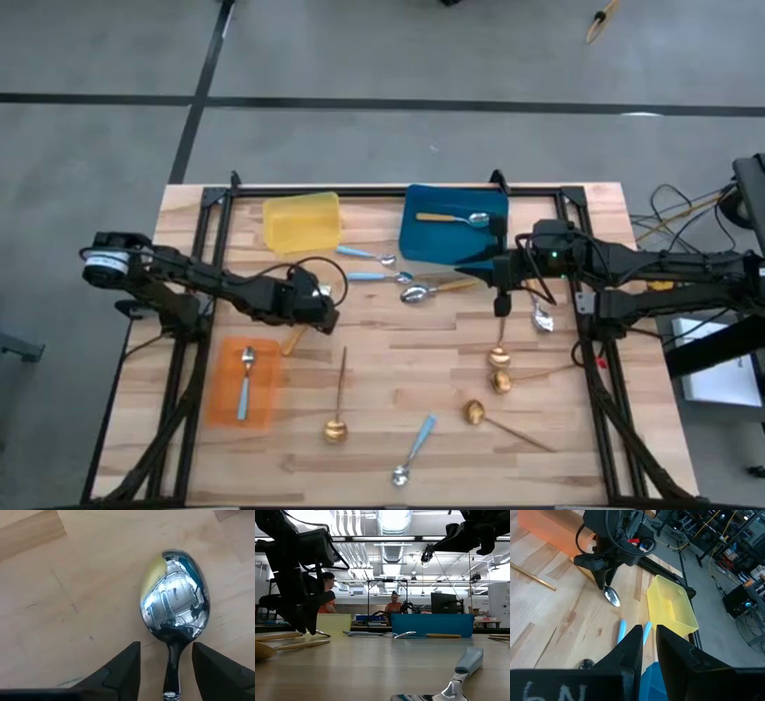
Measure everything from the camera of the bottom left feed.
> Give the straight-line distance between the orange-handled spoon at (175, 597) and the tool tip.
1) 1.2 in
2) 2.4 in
1) 1.2 in
